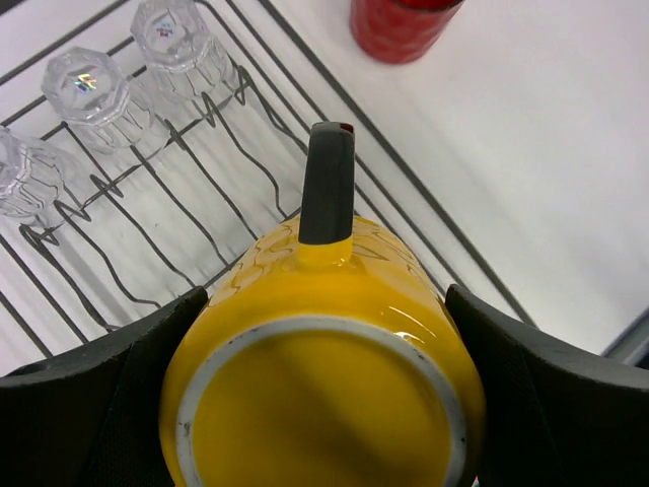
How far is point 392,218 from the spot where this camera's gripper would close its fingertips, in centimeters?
21.5

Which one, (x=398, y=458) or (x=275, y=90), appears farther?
(x=275, y=90)

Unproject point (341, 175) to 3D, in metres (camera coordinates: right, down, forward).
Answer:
(0.003, -0.018, 0.103)

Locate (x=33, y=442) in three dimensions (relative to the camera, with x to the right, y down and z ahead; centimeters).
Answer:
(-4.6, 3.1, 6.1)

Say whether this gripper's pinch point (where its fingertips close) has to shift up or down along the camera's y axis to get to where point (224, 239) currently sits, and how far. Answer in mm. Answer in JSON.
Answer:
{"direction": "up", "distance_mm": 23}

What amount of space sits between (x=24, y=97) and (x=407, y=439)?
0.401m

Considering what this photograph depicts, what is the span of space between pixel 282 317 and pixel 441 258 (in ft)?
0.965

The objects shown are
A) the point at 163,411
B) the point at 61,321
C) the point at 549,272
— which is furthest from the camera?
the point at 549,272

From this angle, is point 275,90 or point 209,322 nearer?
point 209,322

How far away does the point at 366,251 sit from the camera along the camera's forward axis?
0.108 meters

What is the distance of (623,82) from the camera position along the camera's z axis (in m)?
0.387

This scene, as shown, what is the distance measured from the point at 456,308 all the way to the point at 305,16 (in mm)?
330

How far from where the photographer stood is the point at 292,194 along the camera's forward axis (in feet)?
1.130

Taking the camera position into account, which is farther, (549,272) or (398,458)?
(549,272)

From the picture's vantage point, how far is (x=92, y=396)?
0.245 feet

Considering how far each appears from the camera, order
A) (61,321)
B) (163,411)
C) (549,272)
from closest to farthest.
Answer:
(163,411), (61,321), (549,272)

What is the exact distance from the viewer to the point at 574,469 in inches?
2.80

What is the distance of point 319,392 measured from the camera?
0.083 meters

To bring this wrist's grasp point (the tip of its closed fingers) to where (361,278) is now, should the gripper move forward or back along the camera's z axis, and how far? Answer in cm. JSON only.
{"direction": "back", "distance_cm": 5.9}

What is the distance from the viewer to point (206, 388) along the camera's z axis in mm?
84

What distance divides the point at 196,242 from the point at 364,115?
18.6cm

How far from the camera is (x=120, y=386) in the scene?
84 mm

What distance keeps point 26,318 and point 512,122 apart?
454mm

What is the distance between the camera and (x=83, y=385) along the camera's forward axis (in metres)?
0.072

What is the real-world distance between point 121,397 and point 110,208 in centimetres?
28.6

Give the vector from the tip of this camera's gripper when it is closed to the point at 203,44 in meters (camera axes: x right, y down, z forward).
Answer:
(-0.082, -0.151, 0.111)

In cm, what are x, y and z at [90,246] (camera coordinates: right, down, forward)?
(-19.7, 0.1, 32.4)
